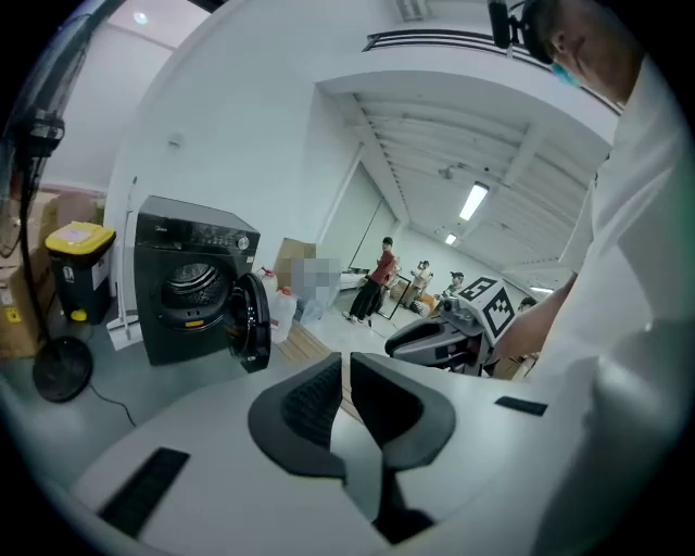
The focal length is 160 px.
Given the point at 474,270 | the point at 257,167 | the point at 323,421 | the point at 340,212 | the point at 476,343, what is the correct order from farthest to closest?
the point at 474,270, the point at 340,212, the point at 257,167, the point at 476,343, the point at 323,421

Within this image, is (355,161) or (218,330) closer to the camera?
(218,330)

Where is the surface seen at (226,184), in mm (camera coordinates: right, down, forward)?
(-960, -740, 1027)

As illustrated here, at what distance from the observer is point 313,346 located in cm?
164.1

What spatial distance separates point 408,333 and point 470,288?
0.407 ft

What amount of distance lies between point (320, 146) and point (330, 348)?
93.00 inches

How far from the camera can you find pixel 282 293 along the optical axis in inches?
50.52

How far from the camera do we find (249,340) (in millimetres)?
551

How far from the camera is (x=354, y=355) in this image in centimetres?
9.8

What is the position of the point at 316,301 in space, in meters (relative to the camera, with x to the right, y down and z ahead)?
(-0.393, 0.317, 2.071)

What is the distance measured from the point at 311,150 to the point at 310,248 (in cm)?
122.3

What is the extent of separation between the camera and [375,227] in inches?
158.51

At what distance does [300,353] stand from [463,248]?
513.0 centimetres

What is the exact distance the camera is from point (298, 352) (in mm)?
1415

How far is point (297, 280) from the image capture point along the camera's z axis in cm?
199.3

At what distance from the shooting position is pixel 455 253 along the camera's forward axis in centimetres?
447.2
